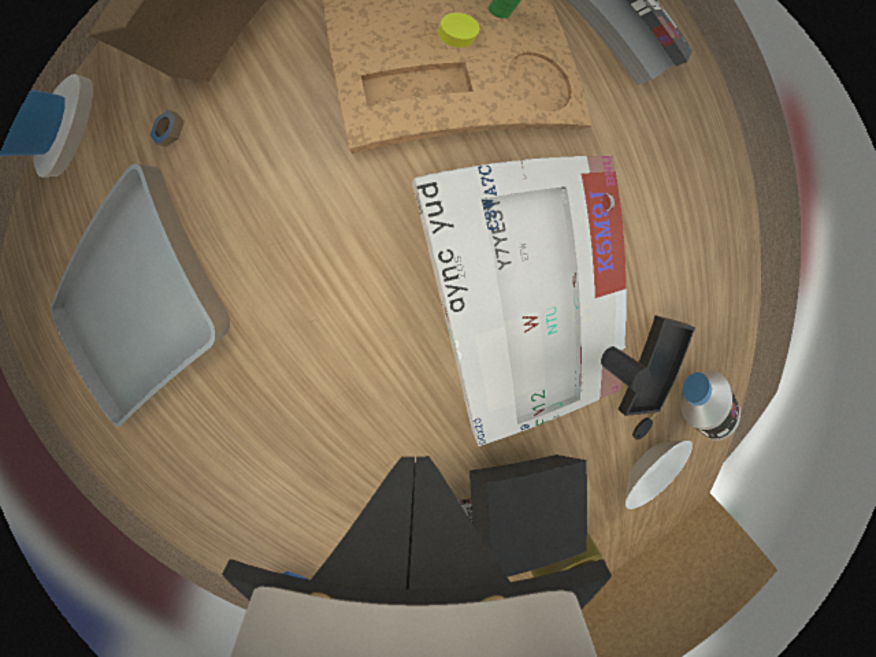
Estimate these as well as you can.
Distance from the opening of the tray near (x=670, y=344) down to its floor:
0.008 m
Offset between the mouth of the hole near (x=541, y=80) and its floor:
0.004 m
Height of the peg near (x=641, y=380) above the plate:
0.033 m
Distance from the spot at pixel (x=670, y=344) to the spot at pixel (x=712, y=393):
0.074 m
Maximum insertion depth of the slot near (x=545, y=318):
0.006 m
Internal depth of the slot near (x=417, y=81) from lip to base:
0.007 m
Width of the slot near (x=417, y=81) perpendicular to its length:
0.019 m
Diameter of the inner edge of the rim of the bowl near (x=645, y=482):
0.109 m
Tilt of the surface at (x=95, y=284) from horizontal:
0 degrees
